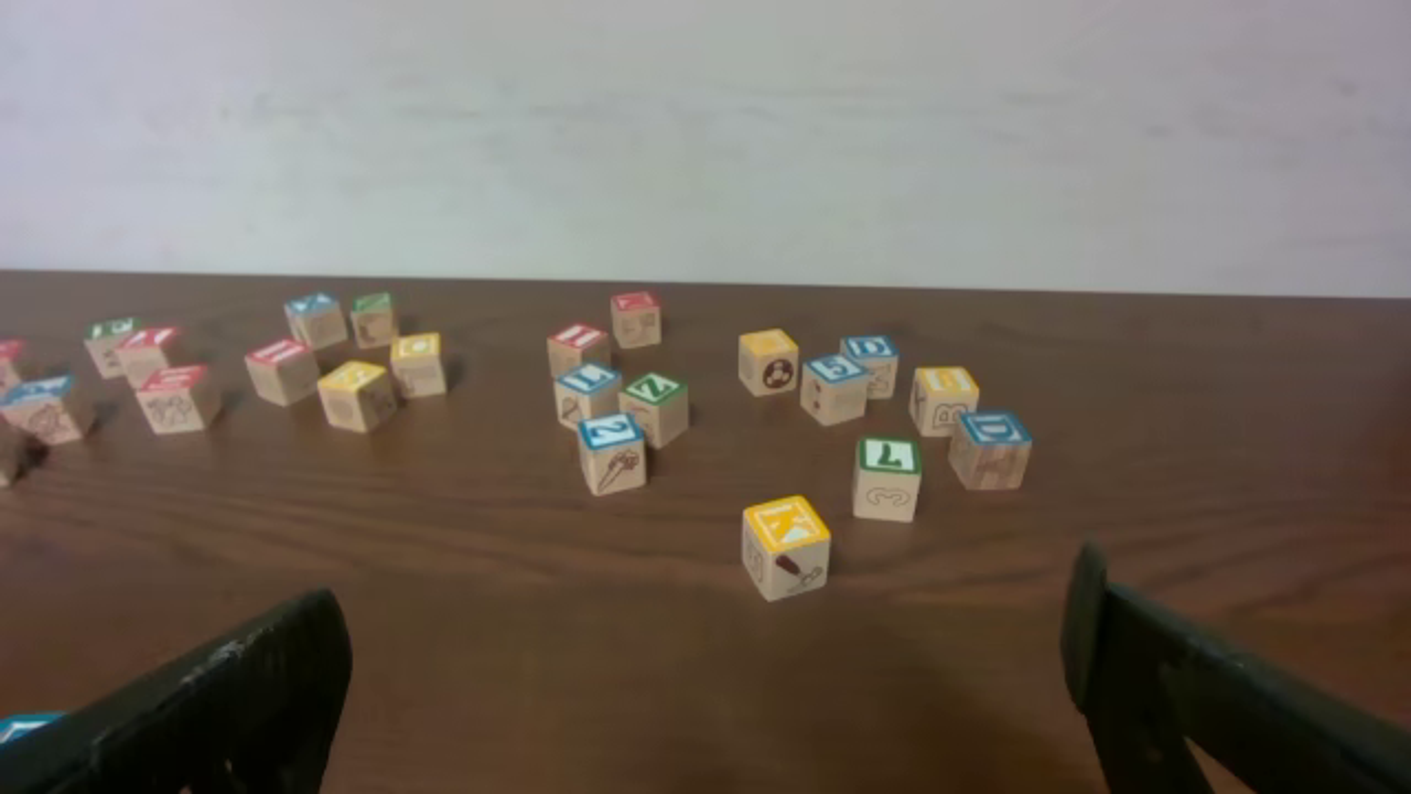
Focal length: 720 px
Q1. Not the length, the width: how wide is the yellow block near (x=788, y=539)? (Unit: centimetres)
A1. 4.1 centimeters

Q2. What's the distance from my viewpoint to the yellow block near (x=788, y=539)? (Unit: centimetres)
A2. 30.5 centimeters

